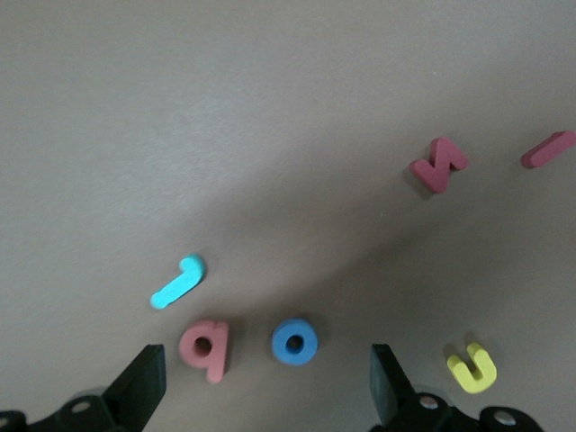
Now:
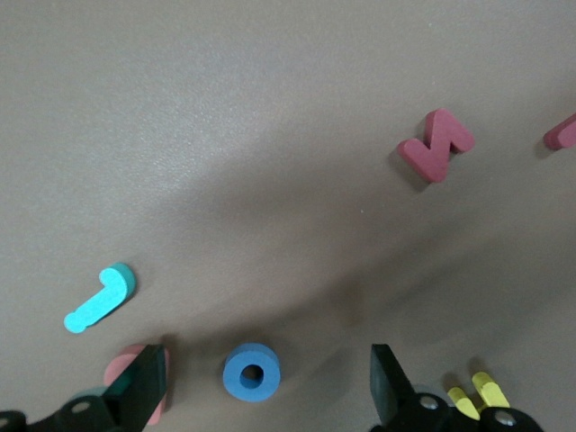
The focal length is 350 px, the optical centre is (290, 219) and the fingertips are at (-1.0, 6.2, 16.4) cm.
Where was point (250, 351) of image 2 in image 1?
[293, 324]
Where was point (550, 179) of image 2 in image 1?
[526, 191]
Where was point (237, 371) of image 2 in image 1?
[283, 340]
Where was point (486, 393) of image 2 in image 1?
[478, 359]
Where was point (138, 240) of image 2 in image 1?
[207, 236]
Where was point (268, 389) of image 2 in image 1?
[308, 354]
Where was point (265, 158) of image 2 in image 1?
[303, 171]
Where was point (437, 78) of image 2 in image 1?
[440, 113]
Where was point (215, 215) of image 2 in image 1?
[264, 216]
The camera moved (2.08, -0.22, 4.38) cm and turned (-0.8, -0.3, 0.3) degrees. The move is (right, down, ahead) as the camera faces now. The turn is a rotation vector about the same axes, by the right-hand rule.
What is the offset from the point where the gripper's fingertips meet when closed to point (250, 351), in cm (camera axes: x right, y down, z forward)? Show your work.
Same point in image 1: (293, 324)
Lens distortion: small
Without the rotation = (293, 324) rotated by (0.8, 0.3, -0.3) degrees = (295, 319)
Parallax in x = 295 − 250 = 45 px
Pixels from centre = 295 − 290 = 5 px
Depth = (focal length × move right − pixels from centre × move ahead) ÷ parallax = (350 × 2.08 − 5 × 4.38) ÷ 45 = (728 − 21.9) ÷ 45 = 706.1 ÷ 45 = 15.7 cm
Right of the camera = (x − centre x) × depth ÷ focal length = (250 − 290) × 15.7 ÷ 350 = -1.8 cm
Down from the camera = (y − centre y) × depth ÷ focal length = (351 − 219) × 15.7 ÷ 350 = 5.9 cm
Offset = (right, down, depth) − fingertips = (-1.8, 5.9, 15.7) − (-1.0, 6.2, 16.4) = (-0.8, -0.3, -0.7) cm
Between the fingers? yes
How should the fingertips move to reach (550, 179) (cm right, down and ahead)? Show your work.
Same point in image 1: (526, 191)
Lens distortion: small
Without the rotation = (526, 191) rotated by (0.8, 0.3, -0.3) degrees = (529, 185)
Parallax in x = 529 − 550 = -21 px
Pixels from centre = 529 − 290 = 239 px
Depth = (focal length × move right − pixels from centre × move ahead) ÷ parallax = (350 × 2.08 − 239 × 4.38) ÷ (-21) = (728 − 1046.82) ÷ (-21) = -318.82 ÷ (-21) = 15.2 cm
Right of the camera = (x − centre x) × depth ÷ focal length = (550 − 290) × 15.2 ÷ 350 = 11.3 cm
Down from the camera = (y − centre y) × depth ÷ focal length = (179 − 219) × 15.2 ÷ 350 = -1.7 cm
Offset = (right, down, depth) − fingertips = (11.3, -1.7, 15.2) − (-1.0, 6.2, 16.4) = (12.3, -7.9, -1.2) cm
Between the fingers? no
